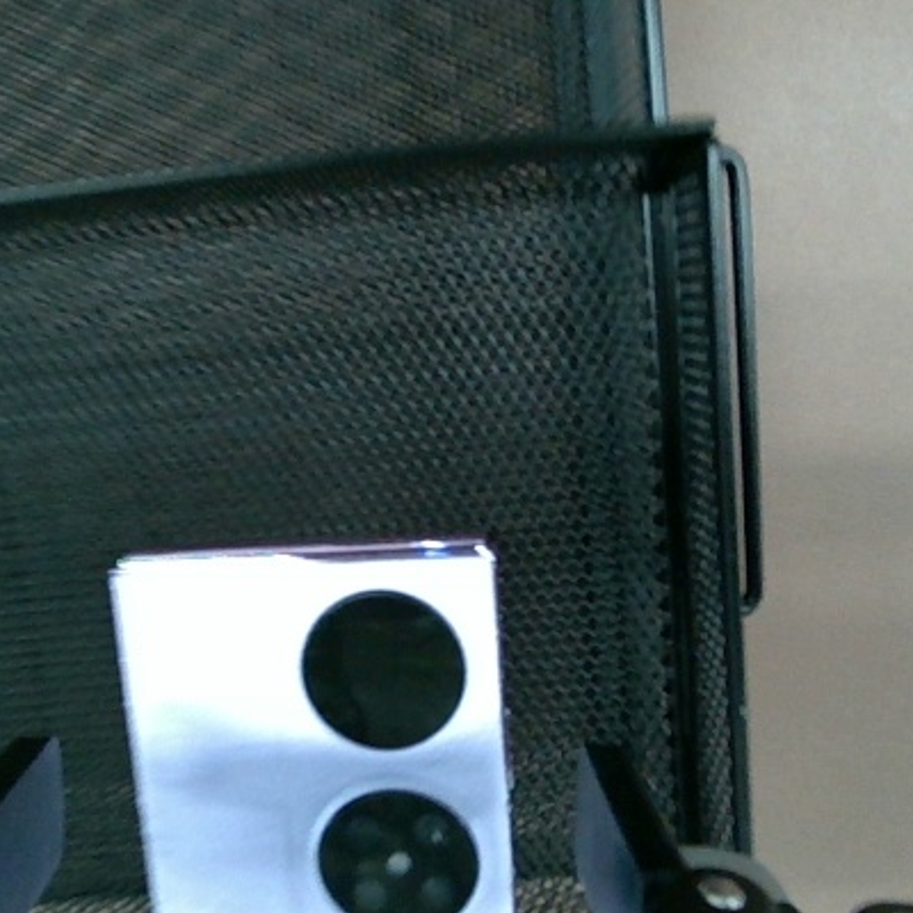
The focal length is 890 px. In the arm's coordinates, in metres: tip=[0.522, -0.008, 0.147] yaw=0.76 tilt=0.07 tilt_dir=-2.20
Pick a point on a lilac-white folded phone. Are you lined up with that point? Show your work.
Lilac-white folded phone: at (313, 770)
Spot straight below the gripper: (331, 745)
Error right in the image ≈ -0.003 m
Error up in the image ≈ -0.005 m
Image right, in the arm's axes = (cos(yaw), sin(yaw)) = (cos(0.76), sin(0.76)) = (0.725, 0.689)
Image up, in the arm's axes = (-sin(yaw), cos(yaw)) = (-0.689, 0.725)
Move = error right × image right + error up × image up = -0.003 × (0.725, 0.689) + (-0.005) × (-0.689, 0.725) = (0.001, -0.006) m
Goal = tip + move = (0.522, -0.008) + (0.001, -0.006) = (0.523, -0.014) m
Length of the move = √(0.001² + (-0.006)²) = 0.006 m
Lined up (within 0.02 m)? 0.006 < 0.02, so yes
